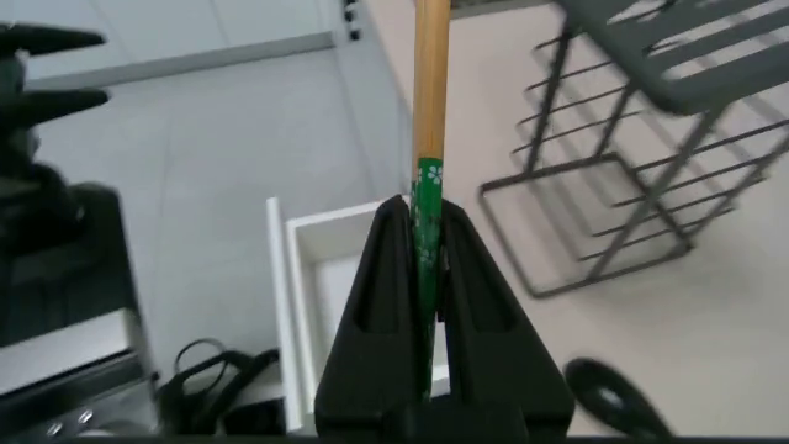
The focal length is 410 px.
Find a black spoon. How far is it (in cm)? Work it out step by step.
Location: (608, 389)
Edges: (601, 421), (632, 385)
Size in the image = sqrt((632 - 601)^2 + (421 - 385)^2) = 48 px
Physical size ≈ 3.1 cm
Distance from the camera = focal length * physical size / size in the image = 410 * 3.1 / 48 = 26.5 cm
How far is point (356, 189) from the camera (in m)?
1.317
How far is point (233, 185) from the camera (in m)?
1.381
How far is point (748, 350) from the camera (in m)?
0.291
